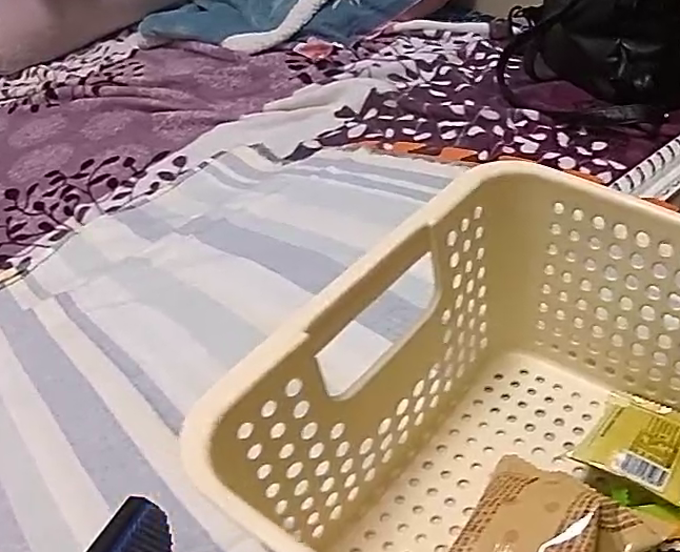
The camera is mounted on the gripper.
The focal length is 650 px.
Query: which one closer to camera, the point at (280, 187) or the point at (445, 259)?
A: the point at (280, 187) B: the point at (445, 259)
Result: B
Query: Could you tell me how far apart the point at (191, 66) and the point at (445, 259) really are?
A: 0.859 m B: 0.469 m
Result: A
Query: I need to know: is the point at (125, 202) over 0.3 m from the camera?
A: No B: Yes
Result: B
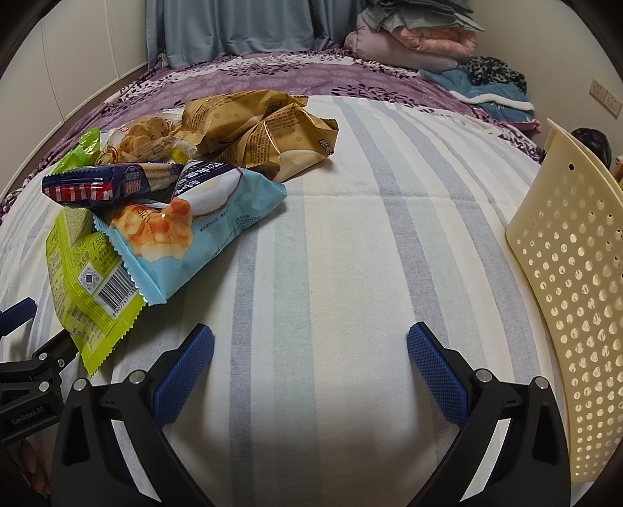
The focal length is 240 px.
Query: which one closer to camera, the point at (371, 412) or the point at (347, 284)?
A: the point at (371, 412) B: the point at (347, 284)
Result: A
Query: Could you tell me how far apart the point at (347, 284) and the point at (384, 242) really are?
A: 0.056 m B: 0.038 m C: 0.018 m D: 0.026 m
Result: B
Query: I need to know: is the point at (384, 242) over 0.24 m from the camera?
A: No B: Yes
Result: A
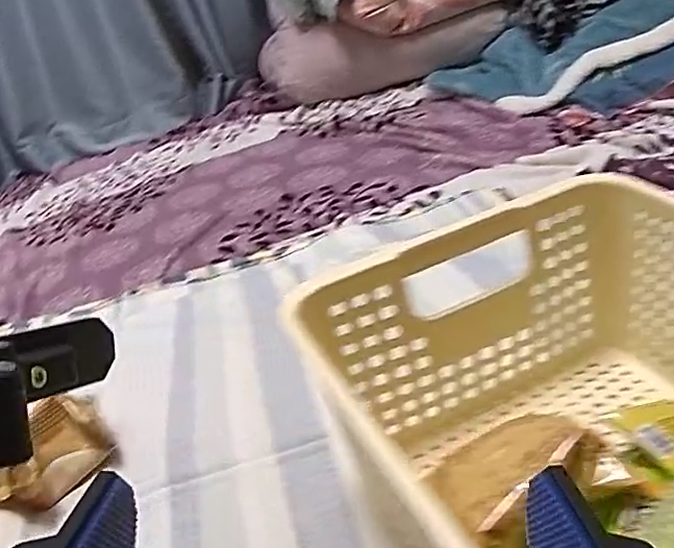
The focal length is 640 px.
Query: which one closer to camera, the point at (34, 70) or the point at (167, 529)?
A: the point at (34, 70) B: the point at (167, 529)
Result: B
Query: Could you tell me how far apart the point at (59, 243) and the point at (36, 163) really are?
A: 0.590 m B: 0.400 m
Result: A
Query: I need to know: is the point at (580, 301) over 0.5 m from the camera?
A: Yes B: No
Result: B
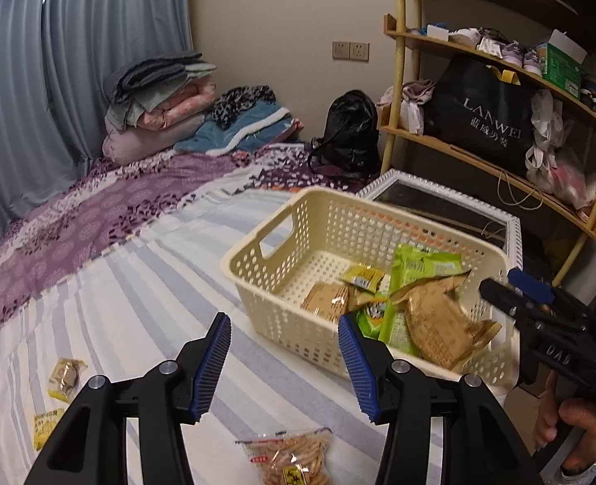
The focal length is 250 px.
Query: which one closer to camera, the point at (314, 374) or the point at (168, 157)?
A: the point at (314, 374) B: the point at (168, 157)
Result: A
Query: Could you tell me how far apart the point at (168, 157) and the point at (392, 328) really are?
A: 1.173 m B: 2.516 m
Result: A
Query: I need to know: is the point at (392, 328) over 0.092 m from the camera?
A: Yes B: No
Result: A
